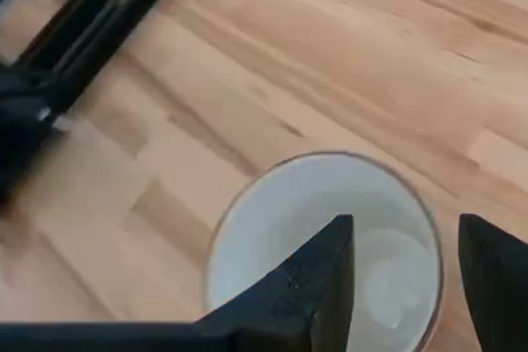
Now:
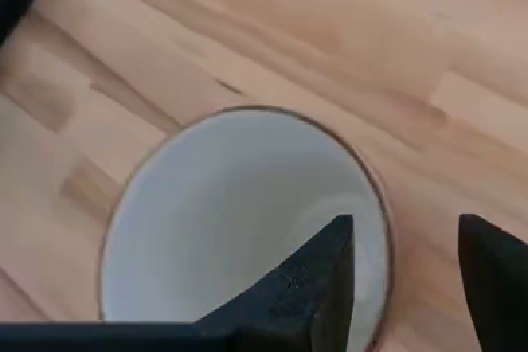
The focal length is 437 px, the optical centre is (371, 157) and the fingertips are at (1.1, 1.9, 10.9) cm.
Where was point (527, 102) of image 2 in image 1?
out of view
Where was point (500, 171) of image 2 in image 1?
[525, 217]
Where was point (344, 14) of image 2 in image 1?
[396, 73]
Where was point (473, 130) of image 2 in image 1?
[502, 181]
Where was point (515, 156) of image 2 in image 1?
out of view
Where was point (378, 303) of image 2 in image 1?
[421, 331]
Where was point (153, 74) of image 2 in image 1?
[224, 112]
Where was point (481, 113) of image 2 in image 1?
[511, 166]
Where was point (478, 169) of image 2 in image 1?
[506, 215]
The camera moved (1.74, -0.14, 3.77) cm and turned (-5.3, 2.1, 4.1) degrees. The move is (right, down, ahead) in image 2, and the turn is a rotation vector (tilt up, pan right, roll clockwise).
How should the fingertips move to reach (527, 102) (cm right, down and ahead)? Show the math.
Same point in image 1: out of view, so can't triangulate
Depth by eye ≈ 23.0 cm
Right of the camera = (x - centre x) · depth / focal length = (527 - 371) · 23.0 / 437 = 8.2 cm
Down from the camera = (y - centre y) · depth / focal length = (102 - 157) · 23.0 / 437 = -2.9 cm
Offset = (right, down, depth) - fingertips = (8.2, -2.9, 23.0) - (1.1, 1.9, 10.9) = (7.1, -4.8, 12.1) cm
Between the fingers? no
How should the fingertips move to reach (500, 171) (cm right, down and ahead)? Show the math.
Same point in image 1: (525, 217)
Lens distortion: small
Corrected for the turn = (525, 217) rotated by (5.3, -2.1, -4.1) degrees = (509, 165)
Parallax in x = 509 - 500 = 9 px, too small to triangulate
Depth by eye ≈ 22.6 cm
Right of the camera = (x - centre x) · depth / focal length = (500 - 371) · 22.6 / 437 = 6.7 cm
Down from the camera = (y - centre y) · depth / focal length = (171 - 157) · 22.6 / 437 = 0.7 cm
Offset = (right, down, depth) - fingertips = (6.7, 0.7, 22.6) - (1.1, 1.9, 10.9) = (5.6, -1.2, 11.7) cm
Between the fingers? no
